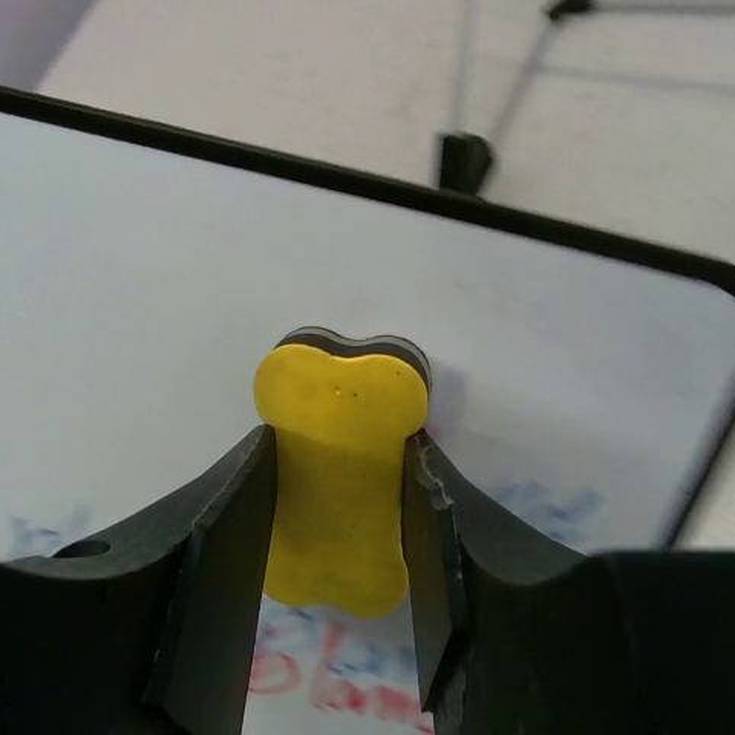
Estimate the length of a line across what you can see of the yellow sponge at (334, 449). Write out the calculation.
Physical size ~ 6.8 cm
Endpoints: (317, 602), (347, 338)
Apparent size = sqrt((347 - 317)**2 + (602 - 338)**2) = 266 px
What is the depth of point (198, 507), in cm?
9.3
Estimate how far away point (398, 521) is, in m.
0.142
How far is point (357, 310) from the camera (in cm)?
14.3
